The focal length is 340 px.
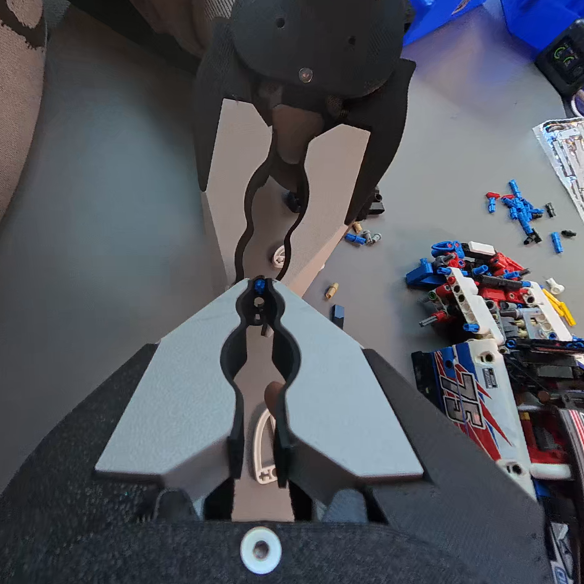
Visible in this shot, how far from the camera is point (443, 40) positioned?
1.530 ft

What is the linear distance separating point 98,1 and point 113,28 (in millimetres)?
17

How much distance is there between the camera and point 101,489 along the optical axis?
0.056 metres

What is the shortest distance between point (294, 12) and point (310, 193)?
72mm

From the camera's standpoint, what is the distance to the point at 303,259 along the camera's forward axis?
156 millimetres

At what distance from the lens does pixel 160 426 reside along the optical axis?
2.69 inches

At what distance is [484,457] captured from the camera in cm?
6.8

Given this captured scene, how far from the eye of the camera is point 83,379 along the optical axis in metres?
0.165

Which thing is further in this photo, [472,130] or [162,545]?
[472,130]

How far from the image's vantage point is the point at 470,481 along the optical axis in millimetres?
64

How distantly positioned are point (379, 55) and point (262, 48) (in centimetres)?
4.9

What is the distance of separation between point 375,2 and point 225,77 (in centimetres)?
6.7

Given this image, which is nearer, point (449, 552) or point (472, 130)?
point (449, 552)

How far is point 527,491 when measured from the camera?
0.192 metres

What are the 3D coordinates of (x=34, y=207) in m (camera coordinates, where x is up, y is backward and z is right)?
(0.048, -0.188, -0.152)

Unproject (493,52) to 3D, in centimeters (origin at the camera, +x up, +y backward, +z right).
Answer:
(32.1, -50.9, 26.7)

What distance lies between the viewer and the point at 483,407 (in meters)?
0.214

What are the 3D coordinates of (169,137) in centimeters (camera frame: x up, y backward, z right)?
(11.0, -24.6, -9.0)

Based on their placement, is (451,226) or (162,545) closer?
(162,545)

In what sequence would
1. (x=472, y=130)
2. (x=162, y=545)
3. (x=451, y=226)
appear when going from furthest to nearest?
(x=472, y=130) → (x=451, y=226) → (x=162, y=545)

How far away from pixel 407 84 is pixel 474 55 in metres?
0.433

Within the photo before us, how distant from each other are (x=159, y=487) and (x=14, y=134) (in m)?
0.218

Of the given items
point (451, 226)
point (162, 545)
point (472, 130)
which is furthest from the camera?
point (472, 130)
